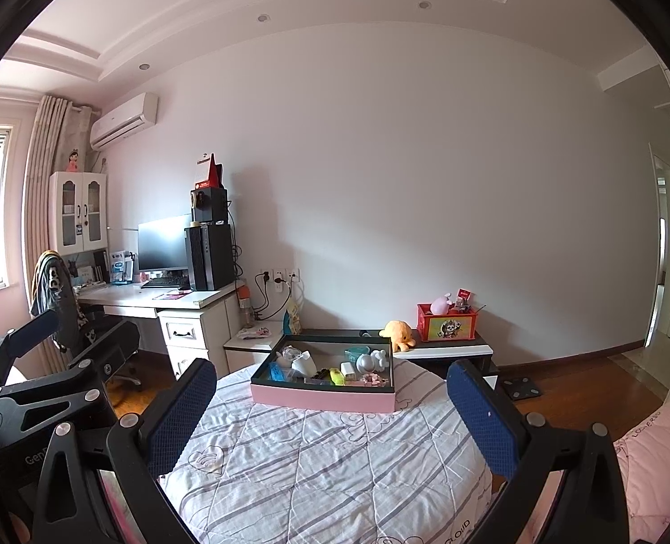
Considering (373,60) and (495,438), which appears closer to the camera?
(495,438)

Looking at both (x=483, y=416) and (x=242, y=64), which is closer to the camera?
(x=483, y=416)

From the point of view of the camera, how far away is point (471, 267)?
60.59 inches

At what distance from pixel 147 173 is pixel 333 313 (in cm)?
178.7

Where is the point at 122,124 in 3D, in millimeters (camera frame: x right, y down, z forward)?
(-1716, -1237, 1507)

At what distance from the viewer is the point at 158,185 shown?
169.7 centimetres

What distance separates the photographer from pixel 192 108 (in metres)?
1.589

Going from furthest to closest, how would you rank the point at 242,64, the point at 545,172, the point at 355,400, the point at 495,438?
the point at 242,64 > the point at 545,172 > the point at 355,400 > the point at 495,438

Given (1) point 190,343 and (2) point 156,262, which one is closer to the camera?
(1) point 190,343

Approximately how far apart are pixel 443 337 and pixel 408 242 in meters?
0.579

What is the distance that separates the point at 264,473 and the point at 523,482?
379mm

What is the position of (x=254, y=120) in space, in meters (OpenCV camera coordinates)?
(-0.517, -0.999, 1.562)

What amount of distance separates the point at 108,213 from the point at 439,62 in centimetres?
288.1

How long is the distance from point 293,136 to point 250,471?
5.530 ft

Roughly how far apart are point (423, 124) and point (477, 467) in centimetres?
170.6

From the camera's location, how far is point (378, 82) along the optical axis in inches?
57.06

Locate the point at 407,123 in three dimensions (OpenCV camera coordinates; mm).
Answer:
(441, -908, 1472)

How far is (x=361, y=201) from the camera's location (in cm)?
156.5

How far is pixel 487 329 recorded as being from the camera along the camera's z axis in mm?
1574

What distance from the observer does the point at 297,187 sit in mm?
1594

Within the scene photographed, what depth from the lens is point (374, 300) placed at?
1632mm

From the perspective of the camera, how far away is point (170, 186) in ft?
5.533

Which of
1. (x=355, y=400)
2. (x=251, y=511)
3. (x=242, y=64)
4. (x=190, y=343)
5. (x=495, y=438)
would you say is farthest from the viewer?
(x=242, y=64)
